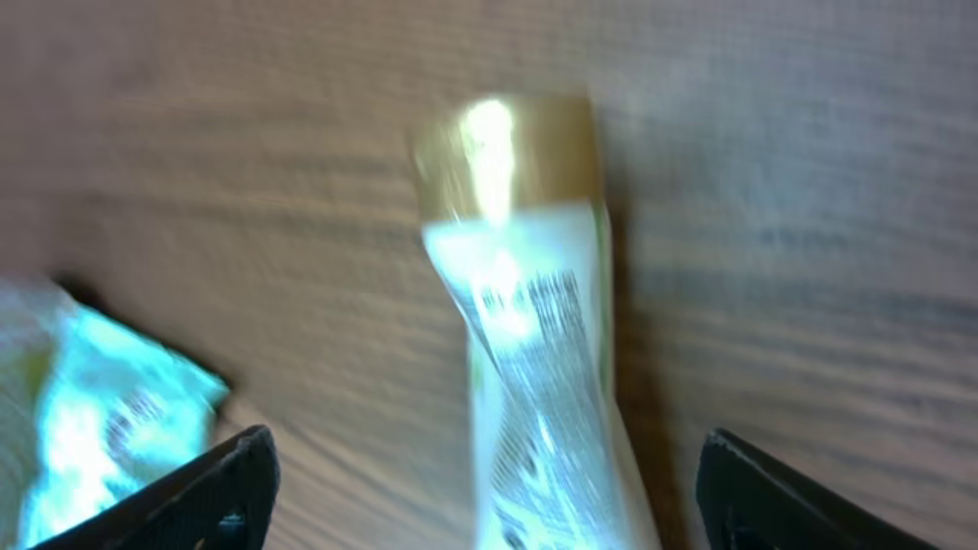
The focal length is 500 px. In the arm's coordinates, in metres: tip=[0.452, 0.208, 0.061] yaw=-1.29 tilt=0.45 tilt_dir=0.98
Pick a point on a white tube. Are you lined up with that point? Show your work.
White tube: pixel (517, 245)
Going straight down, the gripper lands at: (510, 417)
Offset right in the image ≈ 0.001 m
Offset up in the image ≈ 0.040 m
Image right, in the arm's axes = (cos(yaw), sin(yaw)) = (cos(-1.29), sin(-1.29)) = (0.277, -0.961)
Image up, in the arm's axes = (-sin(yaw), cos(yaw)) = (0.961, 0.277)
Move = offset right × image right + offset up × image up = 0.001 × (0.277, -0.961) + 0.040 × (0.961, 0.277) = (0.039, 0.010) m
Goal = tip + move = (0.452, 0.208) + (0.039, 0.010) = (0.491, 0.218) m
Length of the move = √(0.039² + 0.010²) = 0.040 m
Lined up (within 0.02 m)? 0.040 ≥ 0.02, so no
